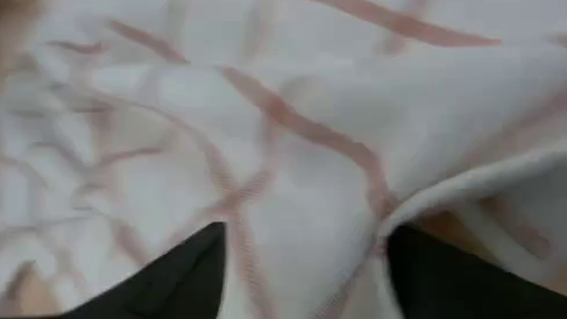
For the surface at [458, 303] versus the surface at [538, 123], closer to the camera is the surface at [458, 303].
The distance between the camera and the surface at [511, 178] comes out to 10.0 cm.
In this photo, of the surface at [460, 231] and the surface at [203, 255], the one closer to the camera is the surface at [203, 255].
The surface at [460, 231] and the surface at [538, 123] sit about 3.5 cm from each other.
